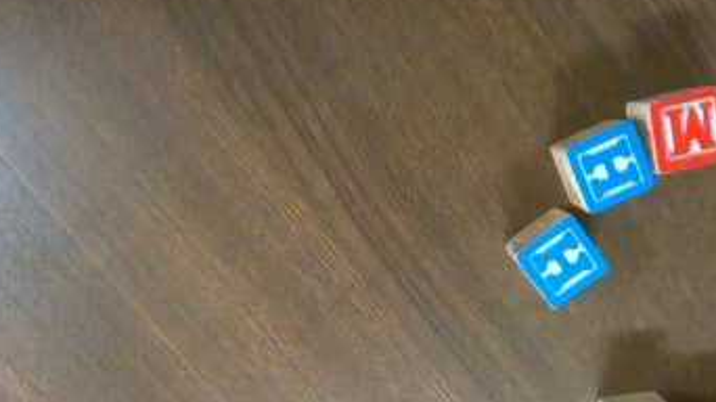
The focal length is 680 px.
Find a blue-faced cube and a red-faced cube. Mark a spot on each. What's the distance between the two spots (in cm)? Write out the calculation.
Blue-faced cube: pixel (557, 256), depth ≈ 29.0 cm
Red-faced cube: pixel (679, 118), depth ≈ 27.6 cm
Offset across the image ≈ 7.3 cm
Depth offset = 29.0 - 27.6 = 1.4 cm
Distance = √(offset across the image² + depth offset²) = √(7.3² + 1.4²) = 7.4 cm
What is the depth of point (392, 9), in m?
0.295
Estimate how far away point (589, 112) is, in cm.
30.5
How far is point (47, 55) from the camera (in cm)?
29.9
